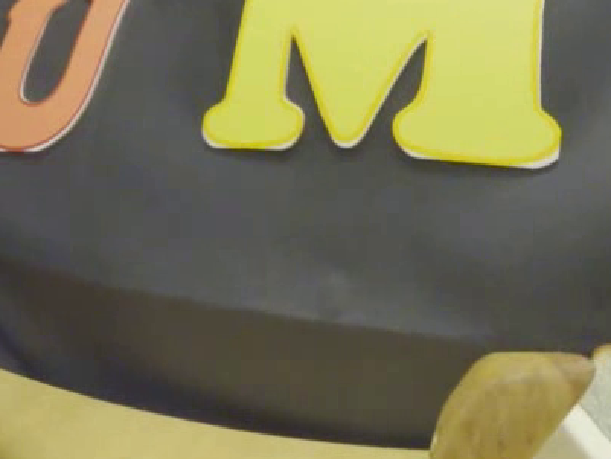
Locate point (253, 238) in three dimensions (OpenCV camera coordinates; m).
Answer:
(-0.052, 0.009, 0.503)

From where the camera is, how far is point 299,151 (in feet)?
1.586

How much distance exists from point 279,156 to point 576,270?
30.4 cm

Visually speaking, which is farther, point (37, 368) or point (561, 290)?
point (37, 368)

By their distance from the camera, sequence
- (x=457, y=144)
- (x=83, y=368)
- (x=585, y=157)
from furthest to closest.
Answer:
(x=83, y=368) > (x=457, y=144) > (x=585, y=157)

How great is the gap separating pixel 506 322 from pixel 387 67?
0.288m

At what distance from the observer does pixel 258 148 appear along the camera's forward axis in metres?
0.499

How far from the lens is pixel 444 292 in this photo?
43.4 centimetres

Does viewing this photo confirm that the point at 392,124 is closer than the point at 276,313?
Yes

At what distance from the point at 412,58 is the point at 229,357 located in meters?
0.390

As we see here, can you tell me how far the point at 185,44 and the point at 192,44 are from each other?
1.2 cm

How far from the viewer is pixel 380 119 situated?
0.448 m

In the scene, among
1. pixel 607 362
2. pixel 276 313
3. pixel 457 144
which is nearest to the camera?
pixel 607 362

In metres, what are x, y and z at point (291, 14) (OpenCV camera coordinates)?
(-0.029, -0.251, 0.479)

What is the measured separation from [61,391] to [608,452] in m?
0.671

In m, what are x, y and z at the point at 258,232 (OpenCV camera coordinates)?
(-0.047, 0.002, 0.501)

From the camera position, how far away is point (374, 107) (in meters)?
0.448

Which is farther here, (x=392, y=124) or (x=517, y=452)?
(x=392, y=124)

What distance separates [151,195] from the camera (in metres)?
0.549

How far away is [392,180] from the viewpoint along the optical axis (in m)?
0.447

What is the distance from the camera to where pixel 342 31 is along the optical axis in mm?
457

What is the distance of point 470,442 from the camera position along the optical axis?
0.093 metres

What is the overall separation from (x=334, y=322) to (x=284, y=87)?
266mm
